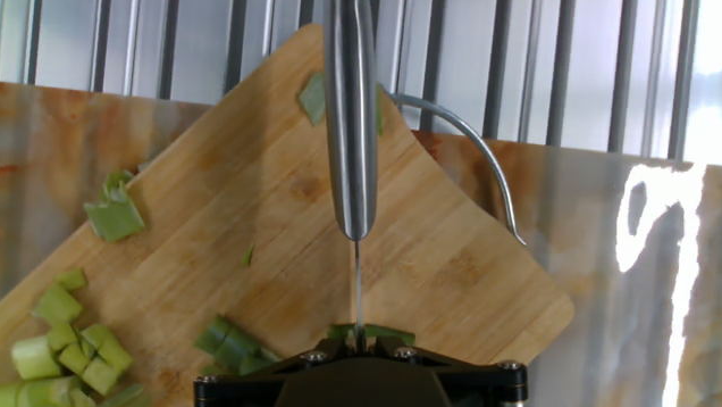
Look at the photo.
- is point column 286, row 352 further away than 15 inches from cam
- No.
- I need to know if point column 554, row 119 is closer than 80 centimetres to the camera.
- Yes.
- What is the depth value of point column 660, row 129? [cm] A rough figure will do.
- It's about 33 centimetres away.
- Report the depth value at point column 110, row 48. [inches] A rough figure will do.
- Estimated at 12 inches.
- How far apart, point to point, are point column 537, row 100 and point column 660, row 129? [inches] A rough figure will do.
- Estimated: 3 inches.
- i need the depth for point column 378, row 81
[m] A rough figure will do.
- It's about 0.32 metres away.
